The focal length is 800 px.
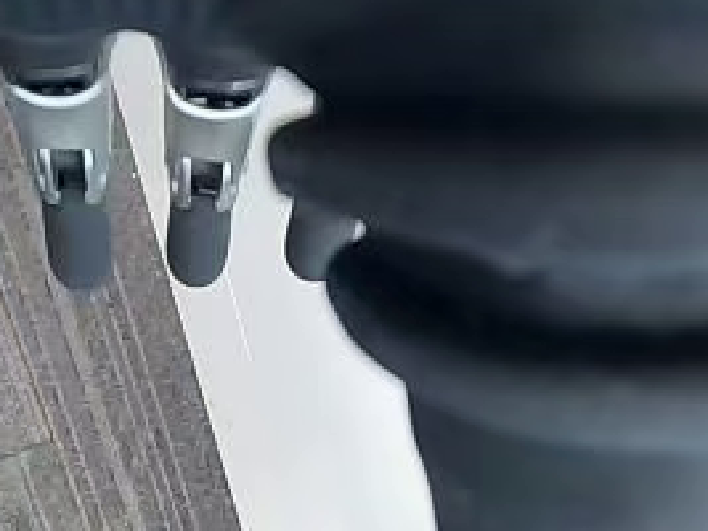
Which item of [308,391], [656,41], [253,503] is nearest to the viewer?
[656,41]

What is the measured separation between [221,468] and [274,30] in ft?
2.26

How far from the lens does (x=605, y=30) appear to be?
5.6cm

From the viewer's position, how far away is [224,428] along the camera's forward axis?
0.72 m

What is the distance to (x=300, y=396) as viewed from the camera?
610 millimetres

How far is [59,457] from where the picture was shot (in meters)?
0.62

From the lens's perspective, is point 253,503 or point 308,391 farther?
point 253,503

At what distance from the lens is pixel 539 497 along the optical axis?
0.230ft

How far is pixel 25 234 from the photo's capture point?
613 mm

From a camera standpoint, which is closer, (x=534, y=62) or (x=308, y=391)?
(x=534, y=62)

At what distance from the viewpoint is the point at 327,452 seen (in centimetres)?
60.6

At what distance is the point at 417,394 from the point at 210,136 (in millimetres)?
100

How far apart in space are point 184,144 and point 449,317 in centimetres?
10.8

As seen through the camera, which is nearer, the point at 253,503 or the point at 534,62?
the point at 534,62

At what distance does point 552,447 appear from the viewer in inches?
2.64

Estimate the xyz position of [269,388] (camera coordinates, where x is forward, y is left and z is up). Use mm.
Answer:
(647, 71, -101)

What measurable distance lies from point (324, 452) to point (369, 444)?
0.06 meters

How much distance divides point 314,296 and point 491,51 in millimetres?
506

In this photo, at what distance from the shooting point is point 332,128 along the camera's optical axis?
7.3 centimetres

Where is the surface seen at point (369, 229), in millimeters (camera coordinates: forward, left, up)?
(79, -1, 3)

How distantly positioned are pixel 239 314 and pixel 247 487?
0.608 ft

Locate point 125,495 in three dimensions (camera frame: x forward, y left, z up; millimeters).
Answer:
(654, 197, -196)

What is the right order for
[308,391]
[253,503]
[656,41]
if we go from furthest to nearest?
[253,503] > [308,391] > [656,41]
